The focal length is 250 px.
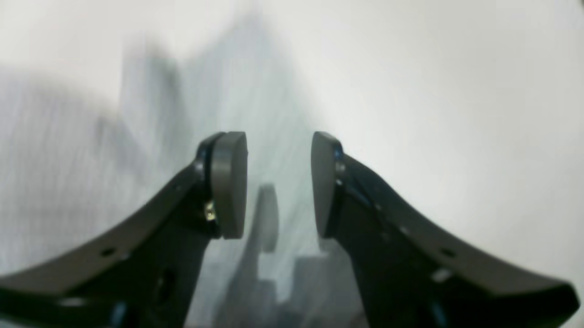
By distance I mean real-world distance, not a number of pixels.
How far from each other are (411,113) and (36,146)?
293mm

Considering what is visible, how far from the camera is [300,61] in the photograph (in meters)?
0.196

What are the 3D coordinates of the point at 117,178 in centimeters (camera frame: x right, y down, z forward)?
(-13.2, 1.1, 18.8)

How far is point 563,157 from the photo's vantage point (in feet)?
0.564

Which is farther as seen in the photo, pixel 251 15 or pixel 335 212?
pixel 251 15

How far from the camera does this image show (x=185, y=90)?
0.197m

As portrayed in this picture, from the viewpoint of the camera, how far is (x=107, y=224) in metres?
0.182

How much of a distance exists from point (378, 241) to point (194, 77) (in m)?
0.189

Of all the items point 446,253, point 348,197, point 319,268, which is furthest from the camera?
point 319,268

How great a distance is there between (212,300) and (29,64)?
0.821ft

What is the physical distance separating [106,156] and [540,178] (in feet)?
1.036

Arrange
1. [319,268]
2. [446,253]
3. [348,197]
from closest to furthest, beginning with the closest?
[446,253] → [348,197] → [319,268]

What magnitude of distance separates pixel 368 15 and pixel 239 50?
107 millimetres

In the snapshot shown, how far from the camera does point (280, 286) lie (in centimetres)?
16.8

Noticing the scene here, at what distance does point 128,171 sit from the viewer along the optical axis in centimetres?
18.9

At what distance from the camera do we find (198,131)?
0.626ft

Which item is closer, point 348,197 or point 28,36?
point 348,197

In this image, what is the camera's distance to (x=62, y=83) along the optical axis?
0.204m

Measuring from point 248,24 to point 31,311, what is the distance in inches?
8.53

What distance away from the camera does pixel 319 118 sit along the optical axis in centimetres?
18.7

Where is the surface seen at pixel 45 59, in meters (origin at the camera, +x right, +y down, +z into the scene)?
(-0.211, -0.090, 0.210)

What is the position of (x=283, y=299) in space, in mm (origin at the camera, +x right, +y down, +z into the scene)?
(-6, 90, 167)

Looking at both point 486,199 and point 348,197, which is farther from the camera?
point 486,199
